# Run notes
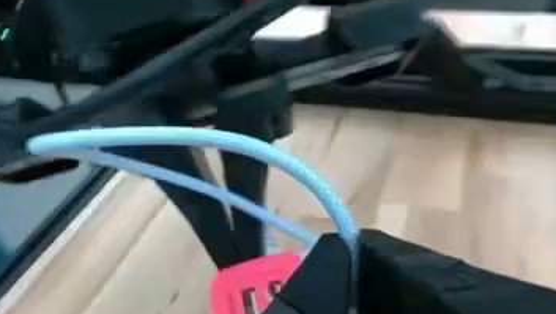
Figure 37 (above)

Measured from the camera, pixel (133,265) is 0.289 m away.
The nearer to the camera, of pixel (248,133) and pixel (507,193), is pixel (248,133).
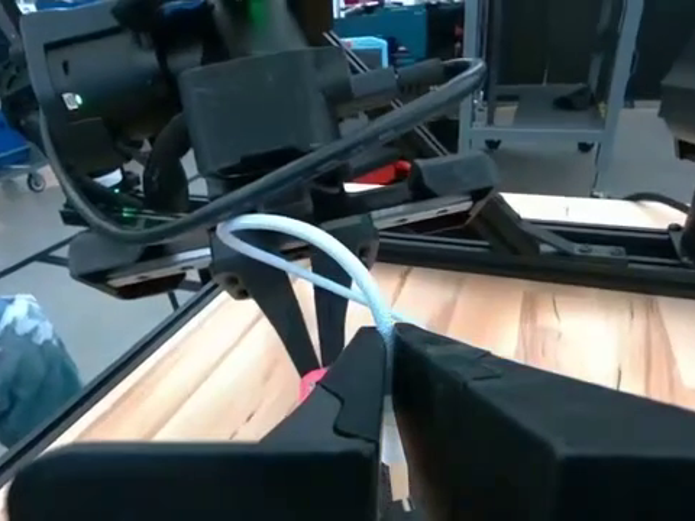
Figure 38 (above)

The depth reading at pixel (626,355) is 0.287 m.
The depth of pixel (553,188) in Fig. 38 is 2.387 m.
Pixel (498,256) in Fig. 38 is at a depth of 0.368 m.
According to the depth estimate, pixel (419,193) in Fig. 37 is 0.305 m from the camera.
